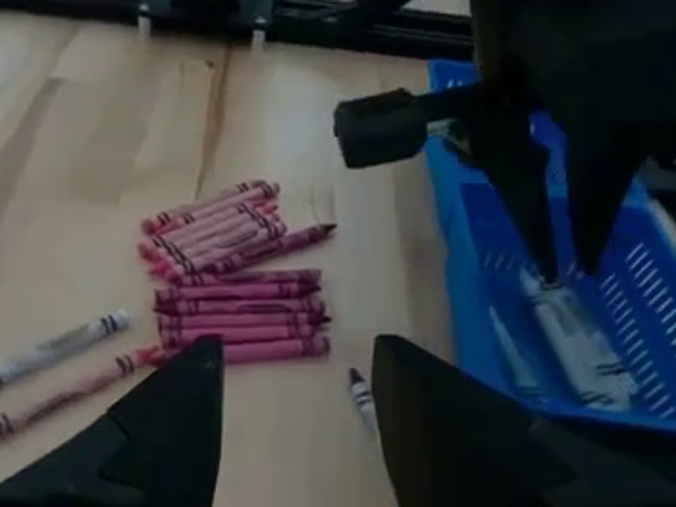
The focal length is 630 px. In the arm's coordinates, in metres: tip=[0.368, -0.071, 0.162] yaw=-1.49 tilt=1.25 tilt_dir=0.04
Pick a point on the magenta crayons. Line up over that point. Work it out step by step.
Magenta crayons: pixel (234, 276)
Going straight down, the gripper lands: below the image
Offset right in the image ≈ -0.003 m
Offset up in the image ≈ 0.192 m
Image right, in the arm's axes = (cos(yaw), sin(yaw)) = (cos(-1.49), sin(-1.49)) = (0.081, -0.997)
Image up, in the arm's axes = (-sin(yaw), cos(yaw)) = (0.997, 0.081)
Move = offset right × image right + offset up × image up = -0.003 × (0.081, -0.997) + 0.192 × (0.997, 0.081) = (0.191, 0.019) m
New position = tip + move = (0.368, -0.071) + (0.191, 0.019) = (0.559, -0.052) m
Distance to move = √(0.191² + 0.019²) = 0.192 m
Lined up already (within 0.02 m)? 0.192 ≥ 0.02, so no
